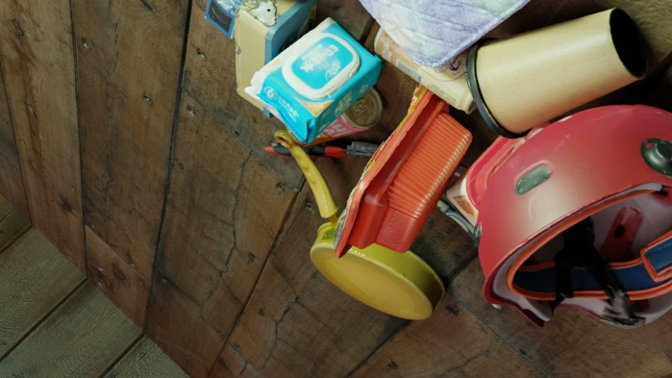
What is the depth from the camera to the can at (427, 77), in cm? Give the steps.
Opposite edges: (373, 36), (475, 105)
Real size parallel to the image plane ≈ 12.2 cm
Size in pixels = √((475 - 373)² + (105 - 36)²) = 123 px
Focal length ≈ 880 px
Depth = focal length · real size / size in pixels = 880 · 12.2 / 123 = 87.3 cm
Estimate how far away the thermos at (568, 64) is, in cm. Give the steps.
Opposite edges: (474, 102), (637, 26)
Real size parallel to the image plane ≈ 15.2 cm
Size in pixels = √((637 - 474)² + (102 - 26)²) = 180 px
Depth = focal length · real size / size in pixels = 880 · 15.2 / 180 = 74.3 cm
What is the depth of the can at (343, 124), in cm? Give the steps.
Opposite edges: (303, 145), (376, 89)
Real size parallel to the image plane ≈ 11.2 cm
Size in pixels = √((376 - 303)² + (145 - 89)²) = 92 px
Depth = focal length · real size / size in pixels = 880 · 11.2 / 92 = 107.1 cm
